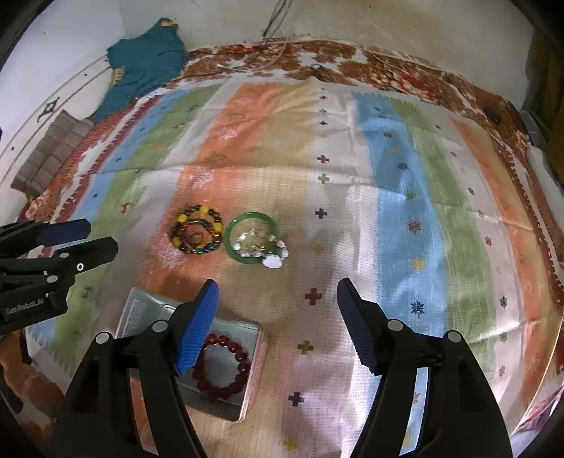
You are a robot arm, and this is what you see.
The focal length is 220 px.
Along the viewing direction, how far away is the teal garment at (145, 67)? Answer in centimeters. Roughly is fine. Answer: 57 cm
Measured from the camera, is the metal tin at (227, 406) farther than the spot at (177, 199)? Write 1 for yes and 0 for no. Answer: 0
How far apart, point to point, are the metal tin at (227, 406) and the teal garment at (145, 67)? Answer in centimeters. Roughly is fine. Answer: 109 cm
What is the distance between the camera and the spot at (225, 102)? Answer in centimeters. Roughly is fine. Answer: 47 cm
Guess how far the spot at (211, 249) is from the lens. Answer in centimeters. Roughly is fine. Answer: 27 cm
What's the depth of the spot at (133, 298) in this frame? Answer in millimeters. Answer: 179 mm
